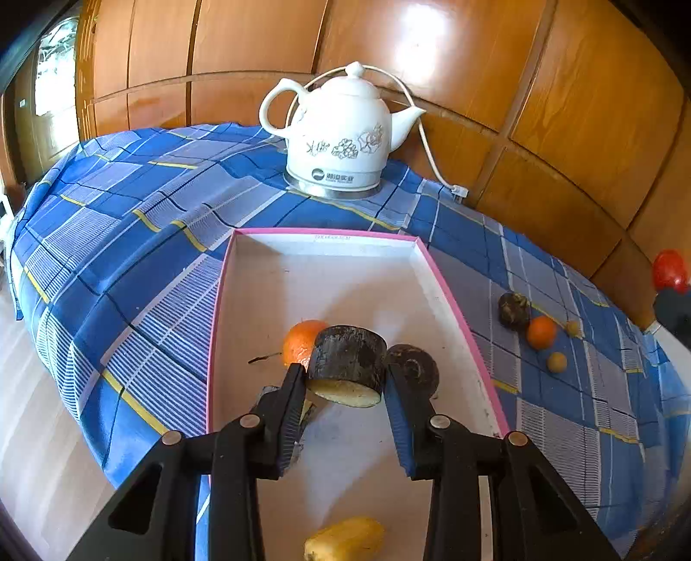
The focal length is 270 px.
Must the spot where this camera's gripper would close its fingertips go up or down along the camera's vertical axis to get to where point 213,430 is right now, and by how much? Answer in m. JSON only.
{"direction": "down", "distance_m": 0.036}

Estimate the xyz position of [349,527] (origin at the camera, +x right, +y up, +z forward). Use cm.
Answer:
(0.3, -11.9, 10.2)

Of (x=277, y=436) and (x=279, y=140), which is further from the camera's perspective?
(x=279, y=140)

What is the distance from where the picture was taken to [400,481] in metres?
0.141

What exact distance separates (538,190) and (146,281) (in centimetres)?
63.4

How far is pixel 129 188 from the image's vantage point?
303 mm

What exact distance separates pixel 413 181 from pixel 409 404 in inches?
18.57

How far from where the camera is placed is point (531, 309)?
0.300 m

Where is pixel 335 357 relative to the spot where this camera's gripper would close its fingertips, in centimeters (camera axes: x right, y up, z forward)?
(-0.3, 1.1, -2.0)

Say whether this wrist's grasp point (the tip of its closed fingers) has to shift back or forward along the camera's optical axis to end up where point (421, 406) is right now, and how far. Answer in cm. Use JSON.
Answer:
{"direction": "back", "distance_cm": 4.4}

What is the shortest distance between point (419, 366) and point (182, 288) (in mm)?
206

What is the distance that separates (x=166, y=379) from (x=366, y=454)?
0.146 m

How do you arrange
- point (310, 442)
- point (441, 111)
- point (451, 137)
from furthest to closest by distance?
1. point (451, 137)
2. point (441, 111)
3. point (310, 442)

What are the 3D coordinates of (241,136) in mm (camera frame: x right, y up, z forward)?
(-231, 371, 483)

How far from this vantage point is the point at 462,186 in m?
0.458

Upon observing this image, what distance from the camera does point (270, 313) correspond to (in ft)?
0.677

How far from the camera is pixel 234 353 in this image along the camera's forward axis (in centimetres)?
17.7

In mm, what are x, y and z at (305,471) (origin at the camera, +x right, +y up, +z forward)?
(-23, -104, 137)

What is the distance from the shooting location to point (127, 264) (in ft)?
0.585

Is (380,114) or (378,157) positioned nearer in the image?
(380,114)

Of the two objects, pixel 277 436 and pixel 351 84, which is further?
pixel 351 84

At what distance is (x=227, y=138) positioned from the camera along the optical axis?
0.471m

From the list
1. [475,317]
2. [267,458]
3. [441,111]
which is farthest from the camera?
[441,111]

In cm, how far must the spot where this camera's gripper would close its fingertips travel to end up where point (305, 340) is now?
3.4

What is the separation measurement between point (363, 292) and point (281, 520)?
195 millimetres

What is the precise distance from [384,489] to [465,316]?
0.613 ft

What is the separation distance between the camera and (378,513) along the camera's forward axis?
0.125 metres
